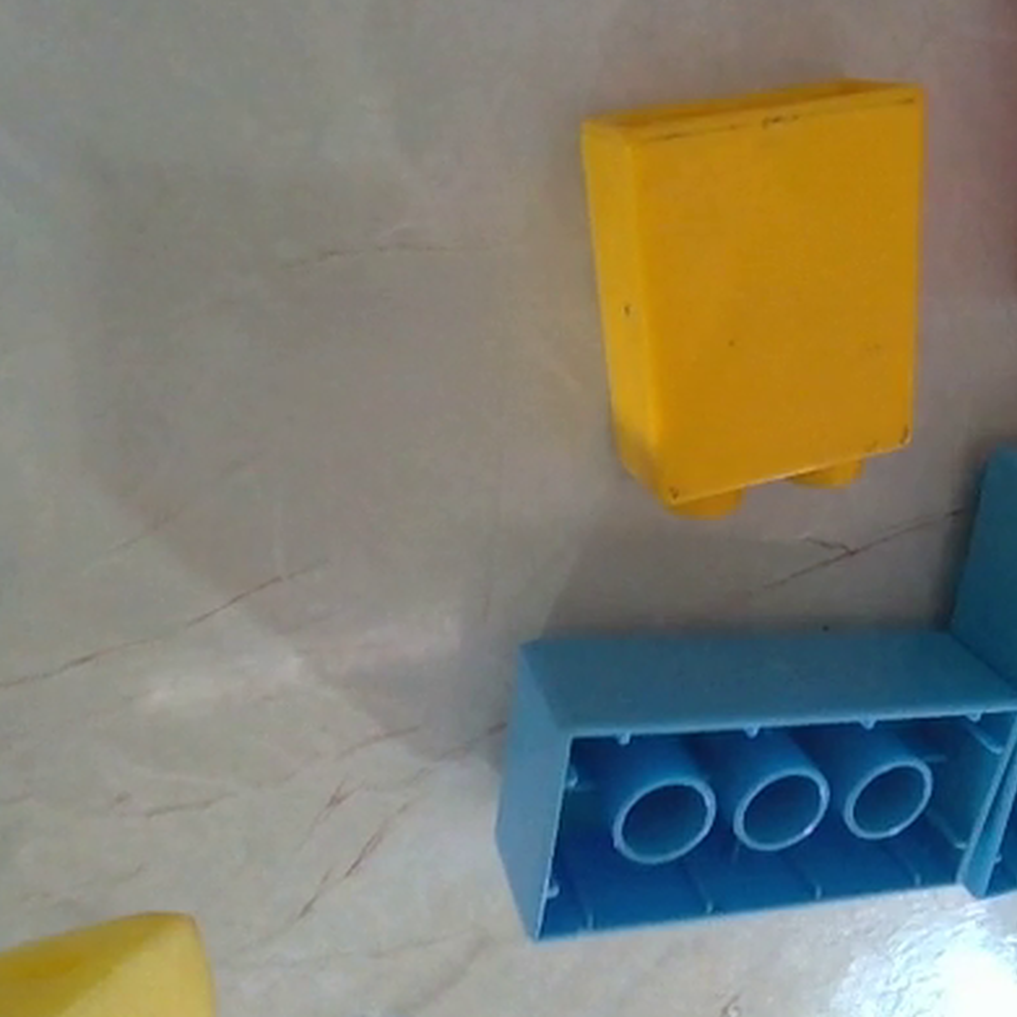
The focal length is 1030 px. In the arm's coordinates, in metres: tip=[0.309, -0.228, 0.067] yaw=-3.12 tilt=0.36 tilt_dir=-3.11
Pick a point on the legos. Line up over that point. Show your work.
Legos: at (752, 290)
Spot straight below the gripper: (544, 783)
Gap right in the picture ~ 0.024 m
Gap up in the picture ~ 0.053 m
Picture right, in the arm's axes = (cos(yaw), sin(yaw)) = (cos(-3.12), sin(-3.12)) = (-1.000, -0.022)
Picture up, in the arm's axes = (-sin(yaw), cos(yaw)) = (0.022, -1.000)
Move = gap right * picture right + gap up * picture up = 0.024 * (-1.000, -0.022) + 0.053 * (0.022, -1.000) = (-0.023, -0.054) m
New position = tip + move = (0.309, -0.228) + (-0.023, -0.054) = (0.286, -0.282) m
Length of the move = sqrt((-0.023)**2 + (-0.054)**2) = 0.059 m
Lined up before the move (within 0.02 m)? 0.059 >= 0.02, so no
